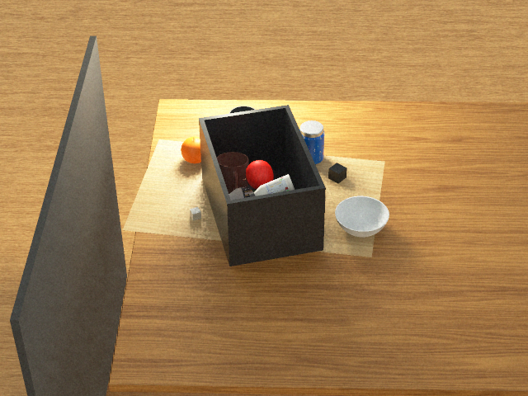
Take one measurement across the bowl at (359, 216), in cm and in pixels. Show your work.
Physical size ≈ 14.5 cm
Edges: (336, 216), (388, 216)
Apparent size = 388 - 336 = 52 px
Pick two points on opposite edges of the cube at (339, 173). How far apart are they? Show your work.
Physical size ≈ 6.0 cm
Edges: (328, 168), (346, 177)
Apparent size = √((346 - 328)² + (177 - 168)²) = 20 px
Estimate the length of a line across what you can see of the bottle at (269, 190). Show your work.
Physical size ≈ 10.2 cm
Edges: (255, 196), (291, 181)
Apparent size = √((291 - 255)² + (196 - 181)²) = 39 px
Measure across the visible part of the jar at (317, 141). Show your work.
Physical size ≈ 10.9 cm
Edges: (308, 121), (323, 154)
Apparent size = √((323 - 308)² + (154 - 121)²) = 36 px
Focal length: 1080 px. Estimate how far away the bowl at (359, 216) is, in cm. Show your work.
Distance from the camera = focal length × physical size / apparent size = 1080 × 14.5 / 52 = 301.2 cm
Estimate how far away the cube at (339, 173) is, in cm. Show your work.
Distance from the camera = focal length × physical size / apparent size = 1080 × 6.0 / 20 = 324.0 cm
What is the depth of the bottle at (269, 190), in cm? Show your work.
Distance from the camera = focal length × physical size / apparent size = 1080 × 10.2 / 39 = 282.5 cm
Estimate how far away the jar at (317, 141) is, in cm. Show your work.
Distance from the camera = focal length × physical size / apparent size = 1080 × 10.9 / 36 = 327.0 cm
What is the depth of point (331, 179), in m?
3.16
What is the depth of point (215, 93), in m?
4.91
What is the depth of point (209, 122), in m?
3.03
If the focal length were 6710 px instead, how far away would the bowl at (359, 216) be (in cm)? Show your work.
Distance from the camera = focal length × physical size / apparent size = 6710 × 14.5 / 52 = 1871.1 cm
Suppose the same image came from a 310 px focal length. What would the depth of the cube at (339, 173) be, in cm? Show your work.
Distance from the camera = focal length × physical size / apparent size = 310 × 6.0 / 20 = 93.0 cm
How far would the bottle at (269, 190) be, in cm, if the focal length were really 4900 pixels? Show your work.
Distance from the camera = focal length × physical size / apparent size = 4900 × 10.2 / 39 = 1281.5 cm
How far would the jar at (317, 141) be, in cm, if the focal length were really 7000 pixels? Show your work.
Distance from the camera = focal length × physical size / apparent size = 7000 × 10.9 / 36 = 2119.4 cm
